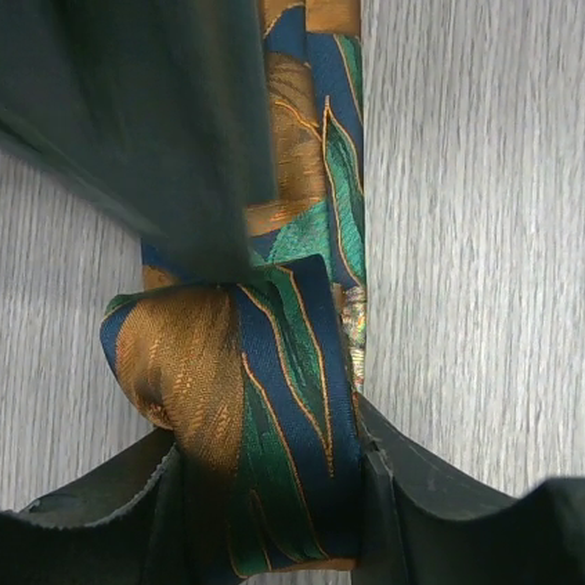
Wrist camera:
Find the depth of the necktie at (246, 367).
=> Its depth is about 10.9 centimeters.
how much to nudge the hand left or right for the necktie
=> Something like 0.6 centimeters left.
